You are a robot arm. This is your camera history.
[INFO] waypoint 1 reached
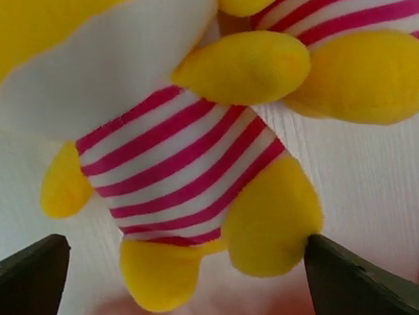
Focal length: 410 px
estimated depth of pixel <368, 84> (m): 0.141
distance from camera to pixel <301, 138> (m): 0.226
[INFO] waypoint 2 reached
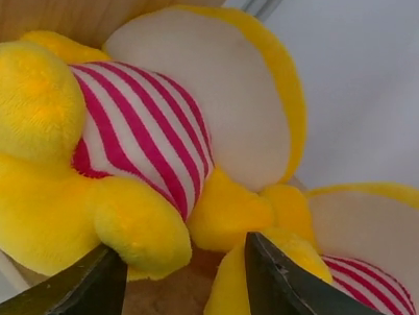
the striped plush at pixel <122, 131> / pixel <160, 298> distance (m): 0.090
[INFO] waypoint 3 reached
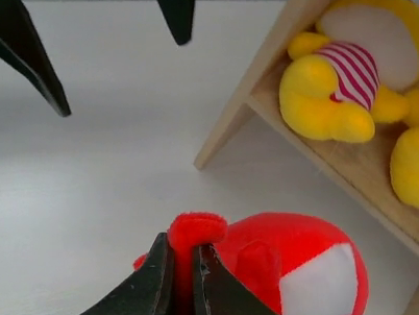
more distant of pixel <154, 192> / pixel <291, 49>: pixel <154, 192>
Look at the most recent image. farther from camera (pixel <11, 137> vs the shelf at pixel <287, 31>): pixel <11, 137>
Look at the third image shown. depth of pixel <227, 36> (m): 0.725
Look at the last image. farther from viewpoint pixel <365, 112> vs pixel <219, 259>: pixel <365, 112>
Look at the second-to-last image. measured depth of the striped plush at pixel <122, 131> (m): 0.136
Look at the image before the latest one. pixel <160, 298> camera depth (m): 0.186
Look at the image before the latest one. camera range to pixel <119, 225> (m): 0.117
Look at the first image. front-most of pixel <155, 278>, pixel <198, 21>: pixel <198, 21>
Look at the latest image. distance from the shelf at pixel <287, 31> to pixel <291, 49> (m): 0.059
